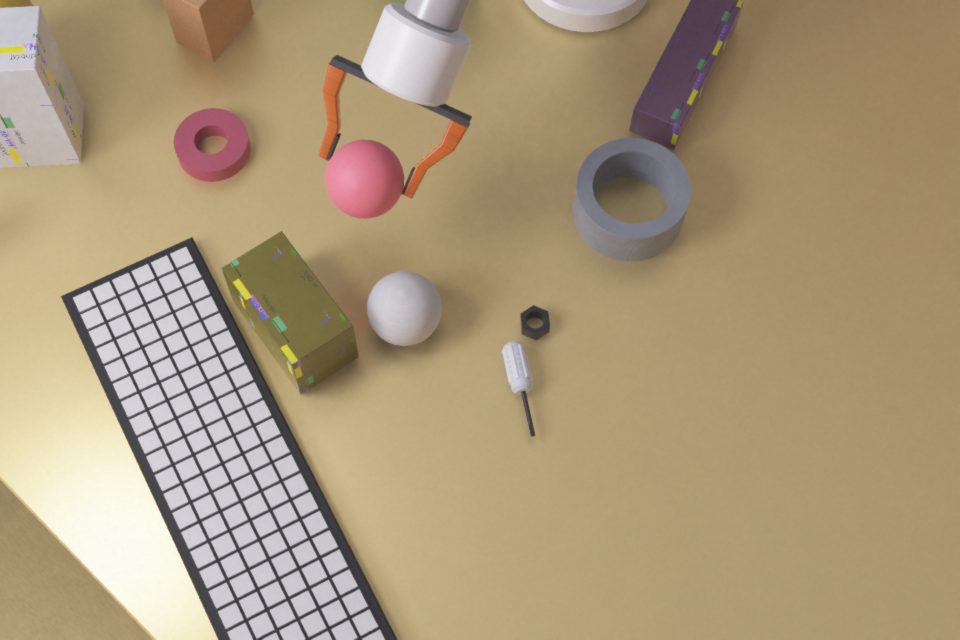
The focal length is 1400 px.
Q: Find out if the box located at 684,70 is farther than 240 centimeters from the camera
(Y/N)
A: N.
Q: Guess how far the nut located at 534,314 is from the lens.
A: 128 centimeters.
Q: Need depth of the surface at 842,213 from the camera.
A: 134 centimeters.
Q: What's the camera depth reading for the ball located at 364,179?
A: 115 centimeters.
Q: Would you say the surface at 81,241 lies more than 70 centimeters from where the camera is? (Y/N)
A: Y.
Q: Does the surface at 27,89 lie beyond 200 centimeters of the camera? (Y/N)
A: N.
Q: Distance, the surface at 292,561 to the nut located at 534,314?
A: 31 centimeters.
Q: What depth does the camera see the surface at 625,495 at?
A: 122 centimeters.
